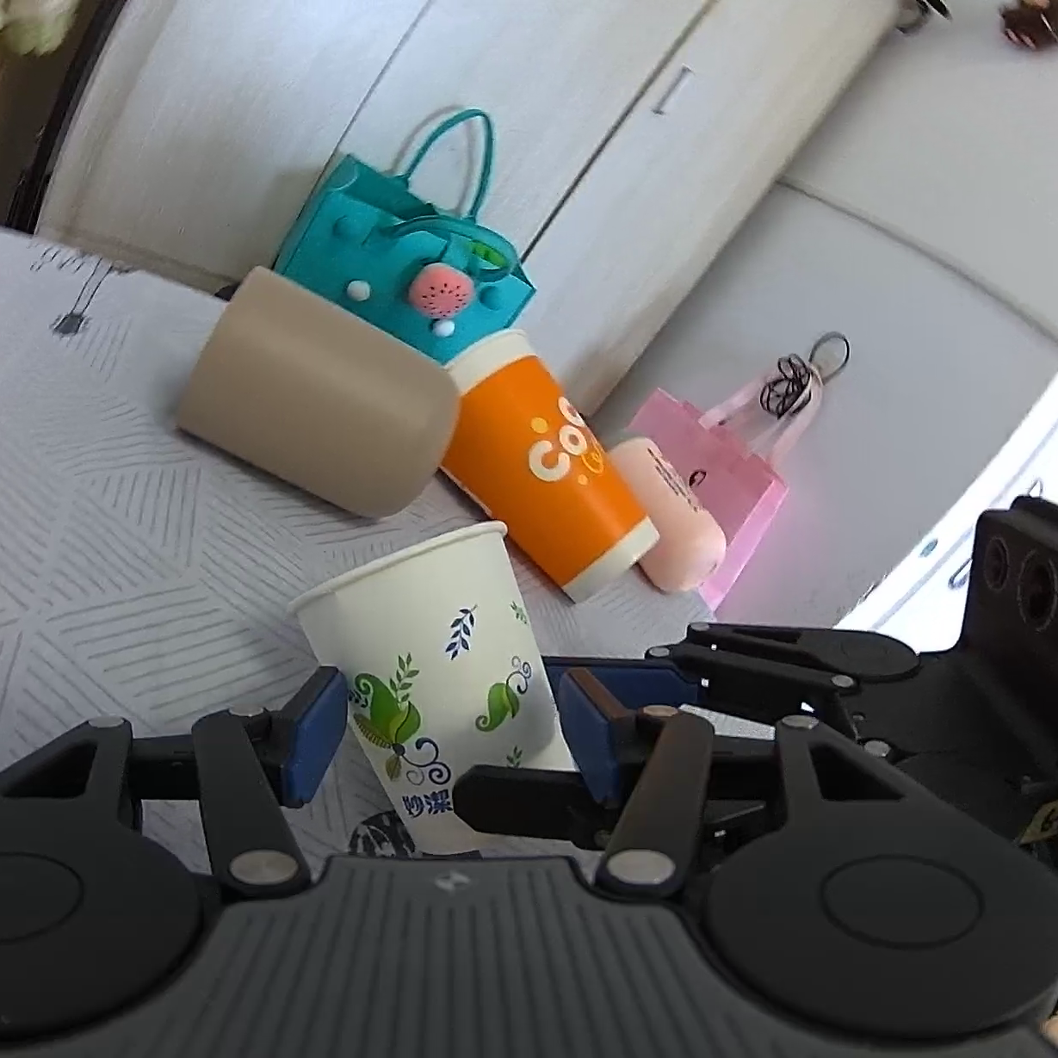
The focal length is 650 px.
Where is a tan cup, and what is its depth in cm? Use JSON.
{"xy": [303, 390], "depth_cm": 23.3}
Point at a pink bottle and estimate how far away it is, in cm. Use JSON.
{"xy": [690, 549], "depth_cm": 39.5}
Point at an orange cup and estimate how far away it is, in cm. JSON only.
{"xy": [523, 452], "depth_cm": 31.4}
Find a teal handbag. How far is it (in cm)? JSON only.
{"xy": [423, 274], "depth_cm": 69.5}
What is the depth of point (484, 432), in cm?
31.8
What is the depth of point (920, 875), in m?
0.045
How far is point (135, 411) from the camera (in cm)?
24.5
